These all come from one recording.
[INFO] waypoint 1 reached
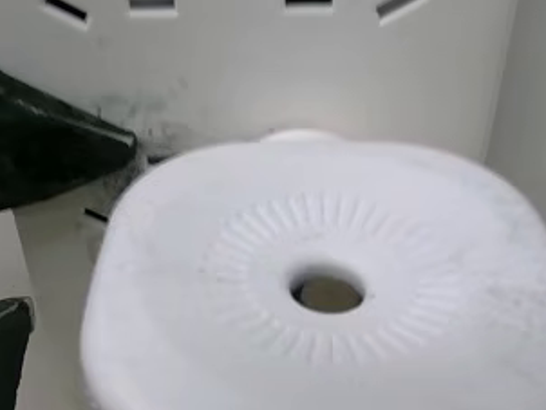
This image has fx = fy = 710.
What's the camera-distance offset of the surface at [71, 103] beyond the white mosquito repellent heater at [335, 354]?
Approximately 52 millimeters
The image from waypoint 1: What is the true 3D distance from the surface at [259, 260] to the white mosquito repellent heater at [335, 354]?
Approximately 16 millimeters
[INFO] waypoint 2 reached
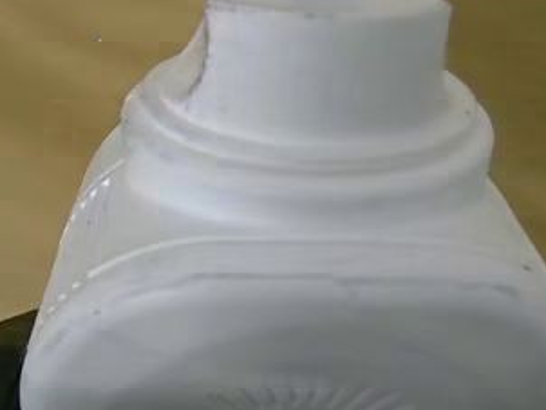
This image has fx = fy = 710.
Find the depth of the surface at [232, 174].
Approximately 64 millimeters
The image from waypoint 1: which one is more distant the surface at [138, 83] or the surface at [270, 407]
The surface at [138, 83]
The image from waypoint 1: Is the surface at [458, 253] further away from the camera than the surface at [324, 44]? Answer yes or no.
No
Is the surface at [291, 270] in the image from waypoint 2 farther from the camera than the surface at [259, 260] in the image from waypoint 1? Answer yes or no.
No
